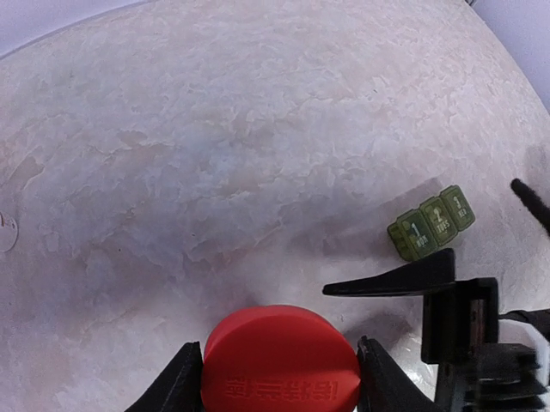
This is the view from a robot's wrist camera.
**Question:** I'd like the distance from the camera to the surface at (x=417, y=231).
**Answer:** 23.1 cm.

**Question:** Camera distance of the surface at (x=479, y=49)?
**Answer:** 39.2 cm.

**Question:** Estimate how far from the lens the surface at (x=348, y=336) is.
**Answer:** 22.0 cm.

